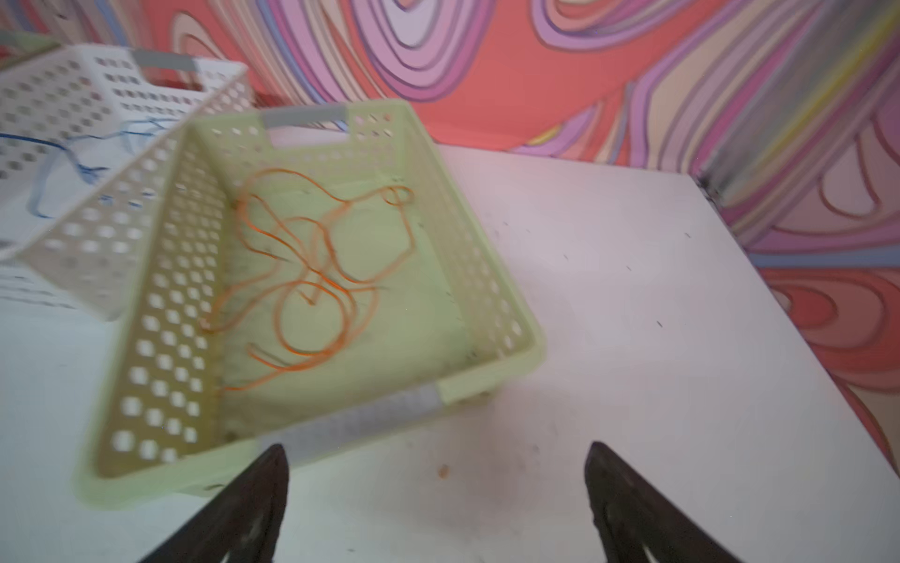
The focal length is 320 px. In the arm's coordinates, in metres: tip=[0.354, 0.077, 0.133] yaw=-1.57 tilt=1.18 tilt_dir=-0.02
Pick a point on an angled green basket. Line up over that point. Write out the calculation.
Angled green basket: at (161, 311)
Spot straight below the gripper: (417, 516)
Error right in the picture ≈ -0.154 m
Error up in the picture ≈ 0.086 m
Picture right, in the arm's axes = (cos(yaw), sin(yaw)) = (cos(-1.57), sin(-1.57)) = (0.001, -1.000)
Picture up, in the arm's axes = (-sin(yaw), cos(yaw)) = (1.000, 0.001)
Move = error right · picture right + error up · picture up = -0.154 · (0.001, -1.000) + 0.086 · (1.000, 0.001) = (0.086, 0.154) m
Target = tip + move = (0.354, 0.077) + (0.086, 0.154) = (0.440, 0.231) m
Length of the move = √(0.086² + 0.154²) = 0.176 m
Lined up before moving (within 0.02 m)? 0.176 ≥ 0.02, so no
